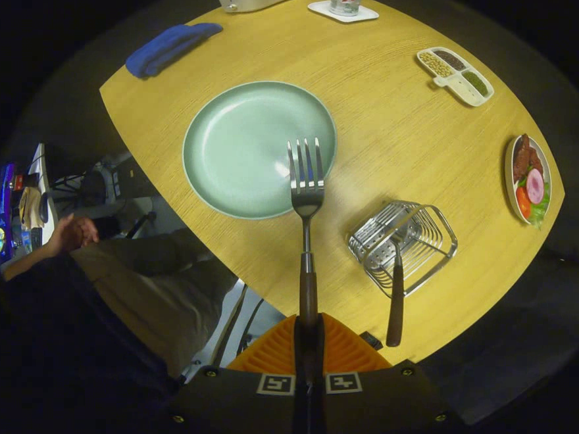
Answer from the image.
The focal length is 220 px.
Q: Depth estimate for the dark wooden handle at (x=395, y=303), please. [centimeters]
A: 17.1 cm.
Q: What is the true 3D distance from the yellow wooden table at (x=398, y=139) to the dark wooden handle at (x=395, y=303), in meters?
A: 0.252 m.
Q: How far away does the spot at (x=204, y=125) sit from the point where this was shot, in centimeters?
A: 27.4 cm.
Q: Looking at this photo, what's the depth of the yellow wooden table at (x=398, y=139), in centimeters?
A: 26.6 cm.
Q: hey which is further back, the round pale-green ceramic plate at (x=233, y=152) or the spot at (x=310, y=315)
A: The round pale-green ceramic plate at (x=233, y=152).
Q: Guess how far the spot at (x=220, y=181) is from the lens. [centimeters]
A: 29.4 cm.
